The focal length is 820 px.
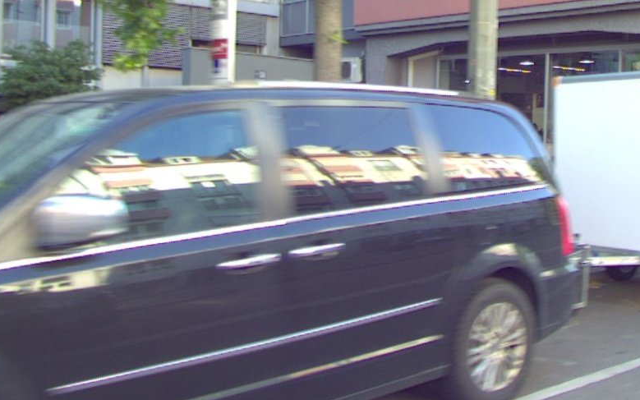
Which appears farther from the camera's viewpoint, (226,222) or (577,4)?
(577,4)

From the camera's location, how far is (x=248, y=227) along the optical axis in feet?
11.3

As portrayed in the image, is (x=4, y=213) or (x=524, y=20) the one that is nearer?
(x=4, y=213)

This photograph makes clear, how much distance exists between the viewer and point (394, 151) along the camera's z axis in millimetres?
4053

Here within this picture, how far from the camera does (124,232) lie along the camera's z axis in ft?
10.2

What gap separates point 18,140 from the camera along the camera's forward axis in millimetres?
3474

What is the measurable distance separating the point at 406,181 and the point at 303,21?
2298cm

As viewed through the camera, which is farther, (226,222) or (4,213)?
(226,222)

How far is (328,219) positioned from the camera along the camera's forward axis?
12.3 ft

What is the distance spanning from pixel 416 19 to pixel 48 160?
19.3m

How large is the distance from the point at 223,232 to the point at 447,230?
130 cm

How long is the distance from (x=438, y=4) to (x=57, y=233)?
62.7 ft

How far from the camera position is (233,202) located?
3.72 metres

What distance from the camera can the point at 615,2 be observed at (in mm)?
16944

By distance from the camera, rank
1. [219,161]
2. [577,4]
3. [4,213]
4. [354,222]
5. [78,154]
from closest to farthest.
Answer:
[4,213]
[78,154]
[219,161]
[354,222]
[577,4]

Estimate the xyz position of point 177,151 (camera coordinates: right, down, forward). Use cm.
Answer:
(-57, -19, 328)

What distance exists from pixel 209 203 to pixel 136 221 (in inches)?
12.0

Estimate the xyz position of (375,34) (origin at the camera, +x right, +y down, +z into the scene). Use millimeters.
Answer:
(1625, -4589, 23215)

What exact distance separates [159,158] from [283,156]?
1.68 feet

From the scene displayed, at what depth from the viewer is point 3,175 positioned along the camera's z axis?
3171mm

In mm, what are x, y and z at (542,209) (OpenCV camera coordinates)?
(1319, 53, 4791)

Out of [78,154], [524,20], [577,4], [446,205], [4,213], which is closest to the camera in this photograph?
[4,213]

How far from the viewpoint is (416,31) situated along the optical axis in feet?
72.0
